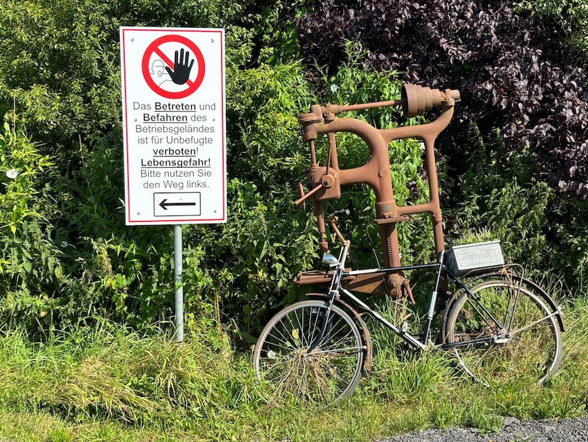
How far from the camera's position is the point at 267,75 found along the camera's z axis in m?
4.90

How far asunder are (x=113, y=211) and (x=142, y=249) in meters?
0.47

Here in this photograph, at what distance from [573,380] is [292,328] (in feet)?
6.57

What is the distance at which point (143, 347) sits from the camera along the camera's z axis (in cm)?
426

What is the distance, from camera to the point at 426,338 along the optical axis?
4.32m

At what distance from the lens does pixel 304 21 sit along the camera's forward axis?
5641 mm

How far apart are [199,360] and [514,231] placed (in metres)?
2.71

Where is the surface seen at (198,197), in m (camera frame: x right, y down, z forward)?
(-0.64, -0.16, 4.16)

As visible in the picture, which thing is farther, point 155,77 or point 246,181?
point 246,181

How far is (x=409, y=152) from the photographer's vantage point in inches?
187

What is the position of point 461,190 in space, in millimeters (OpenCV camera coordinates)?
(1436, -263, 5285)

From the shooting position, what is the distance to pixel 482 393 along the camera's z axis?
419cm

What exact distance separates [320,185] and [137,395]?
184 cm

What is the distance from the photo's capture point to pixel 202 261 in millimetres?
4793

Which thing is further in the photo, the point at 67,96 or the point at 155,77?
the point at 67,96

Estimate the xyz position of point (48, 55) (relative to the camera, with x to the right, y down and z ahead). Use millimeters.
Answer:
(-2061, -1389, 5176)

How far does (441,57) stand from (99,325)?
3.71 meters

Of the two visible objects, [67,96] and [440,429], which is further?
[67,96]

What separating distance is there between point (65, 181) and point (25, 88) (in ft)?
3.34

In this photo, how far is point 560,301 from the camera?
5141 mm

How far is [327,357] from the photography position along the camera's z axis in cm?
421
